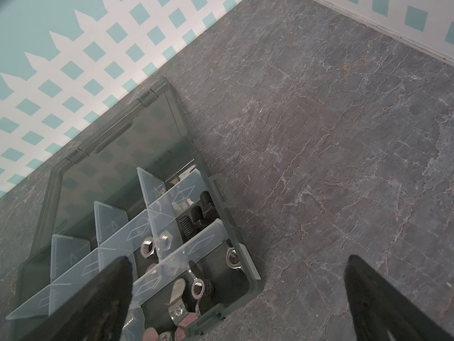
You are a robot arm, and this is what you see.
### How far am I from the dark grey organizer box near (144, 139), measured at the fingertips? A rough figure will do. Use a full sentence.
The distance from the fingertips to the dark grey organizer box near (144, 139) is 14 inches.

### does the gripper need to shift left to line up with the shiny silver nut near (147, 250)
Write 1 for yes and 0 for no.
1

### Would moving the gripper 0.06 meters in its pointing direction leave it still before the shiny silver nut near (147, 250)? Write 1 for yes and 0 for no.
1

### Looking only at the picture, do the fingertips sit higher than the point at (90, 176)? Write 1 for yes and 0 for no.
0.

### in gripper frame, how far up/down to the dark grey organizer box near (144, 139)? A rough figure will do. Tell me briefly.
Move 4 inches down.

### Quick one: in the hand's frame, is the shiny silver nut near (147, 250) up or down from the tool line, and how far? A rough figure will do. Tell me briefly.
Move the gripper 6 inches down.

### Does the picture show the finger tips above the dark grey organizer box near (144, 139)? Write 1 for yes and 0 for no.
0.

